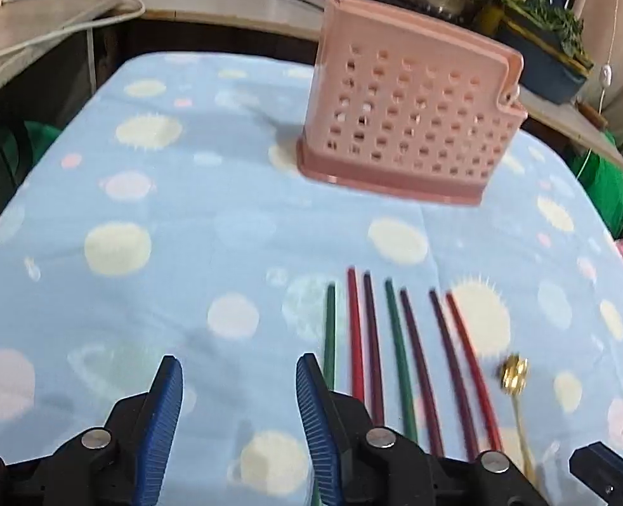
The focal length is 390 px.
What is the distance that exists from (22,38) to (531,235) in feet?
1.88

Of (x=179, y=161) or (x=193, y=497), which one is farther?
(x=179, y=161)

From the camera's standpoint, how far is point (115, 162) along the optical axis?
285mm

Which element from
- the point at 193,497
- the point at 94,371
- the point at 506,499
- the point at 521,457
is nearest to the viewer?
the point at 506,499

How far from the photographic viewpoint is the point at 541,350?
26.2cm

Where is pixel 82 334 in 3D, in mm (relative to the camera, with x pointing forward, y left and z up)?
(187, 127, -46)

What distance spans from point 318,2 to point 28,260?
2.312 feet

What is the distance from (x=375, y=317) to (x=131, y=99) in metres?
0.32

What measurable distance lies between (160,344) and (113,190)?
0.14 metres

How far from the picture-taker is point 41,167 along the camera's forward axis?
0.26 m

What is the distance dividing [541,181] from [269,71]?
1.254ft

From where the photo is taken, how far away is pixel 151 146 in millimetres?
307

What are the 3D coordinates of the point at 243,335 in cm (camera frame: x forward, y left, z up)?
(21.6, 3.8, -4.7)

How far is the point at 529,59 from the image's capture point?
0.63 metres

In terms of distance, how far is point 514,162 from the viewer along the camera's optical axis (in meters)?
0.46

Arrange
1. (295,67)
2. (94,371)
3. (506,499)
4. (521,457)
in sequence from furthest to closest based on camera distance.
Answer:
1. (295,67)
2. (521,457)
3. (94,371)
4. (506,499)

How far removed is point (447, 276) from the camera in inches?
11.26

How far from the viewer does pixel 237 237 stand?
10.32 inches

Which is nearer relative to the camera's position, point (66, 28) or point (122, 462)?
point (122, 462)

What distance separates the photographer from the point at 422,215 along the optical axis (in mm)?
326

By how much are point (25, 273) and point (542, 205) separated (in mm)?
508

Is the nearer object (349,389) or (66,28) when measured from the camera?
(349,389)

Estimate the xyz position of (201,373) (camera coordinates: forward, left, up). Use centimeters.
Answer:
(19.4, 5.7, -6.4)
